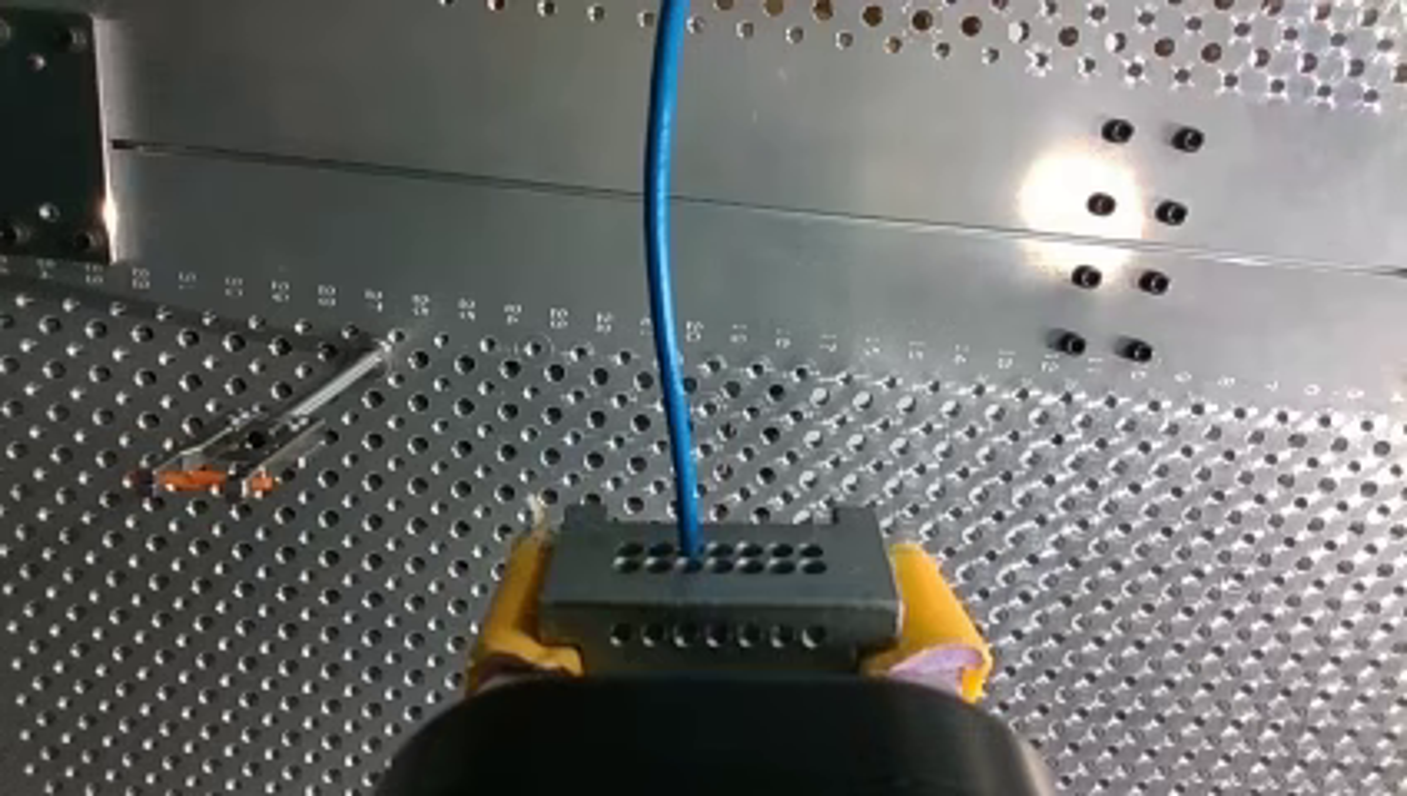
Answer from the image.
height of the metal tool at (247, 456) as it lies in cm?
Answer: 16.3
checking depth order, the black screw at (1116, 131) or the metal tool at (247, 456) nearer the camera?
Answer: metal tool
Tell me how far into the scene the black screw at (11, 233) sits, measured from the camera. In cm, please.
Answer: 42.0
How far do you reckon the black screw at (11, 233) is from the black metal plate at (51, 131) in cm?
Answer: 4.8
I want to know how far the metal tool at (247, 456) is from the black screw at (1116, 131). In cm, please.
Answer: 35.1
